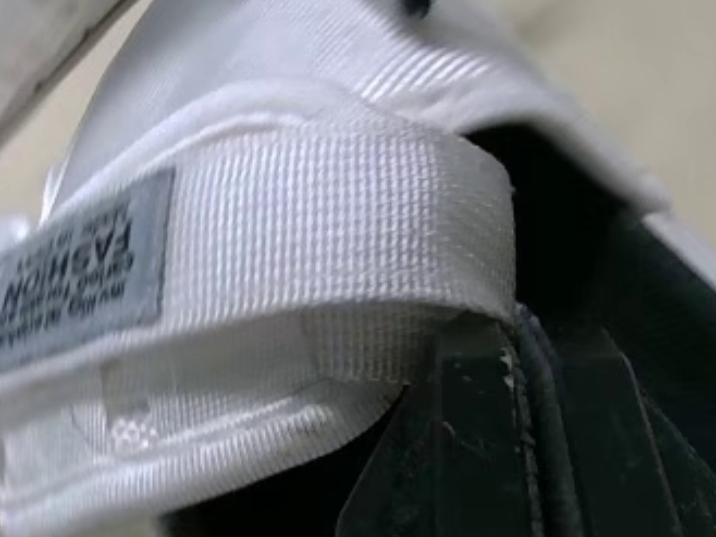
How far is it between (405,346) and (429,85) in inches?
1.38

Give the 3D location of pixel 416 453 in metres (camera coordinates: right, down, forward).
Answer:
(0.005, 0.015, 0.069)

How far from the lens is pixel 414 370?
84 millimetres

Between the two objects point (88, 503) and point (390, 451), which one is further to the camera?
point (88, 503)

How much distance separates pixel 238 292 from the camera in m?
0.086

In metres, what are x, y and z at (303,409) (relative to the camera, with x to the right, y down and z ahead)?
(-0.006, 0.015, 0.093)

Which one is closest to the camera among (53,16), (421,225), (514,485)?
(514,485)

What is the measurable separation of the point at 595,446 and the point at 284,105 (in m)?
0.054

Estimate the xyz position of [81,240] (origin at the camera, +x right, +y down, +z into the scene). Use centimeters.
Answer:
(-3.2, -0.3, 10.2)

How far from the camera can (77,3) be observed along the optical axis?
32.3cm

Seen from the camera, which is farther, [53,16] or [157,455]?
[53,16]

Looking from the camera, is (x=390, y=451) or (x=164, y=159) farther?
(x=164, y=159)

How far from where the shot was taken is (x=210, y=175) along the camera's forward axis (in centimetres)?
9.3

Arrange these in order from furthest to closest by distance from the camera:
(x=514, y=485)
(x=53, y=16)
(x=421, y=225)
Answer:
(x=53, y=16) → (x=421, y=225) → (x=514, y=485)

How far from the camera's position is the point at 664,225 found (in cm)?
11.4

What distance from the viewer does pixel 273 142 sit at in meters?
0.092

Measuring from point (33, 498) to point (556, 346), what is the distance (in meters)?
0.068

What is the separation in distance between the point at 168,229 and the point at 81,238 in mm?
16

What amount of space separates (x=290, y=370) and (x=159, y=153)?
0.102ft

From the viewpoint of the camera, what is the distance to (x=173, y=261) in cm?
9.1

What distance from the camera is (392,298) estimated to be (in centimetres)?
8.4

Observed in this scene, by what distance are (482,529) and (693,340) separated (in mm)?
56

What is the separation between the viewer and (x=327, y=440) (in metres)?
0.092
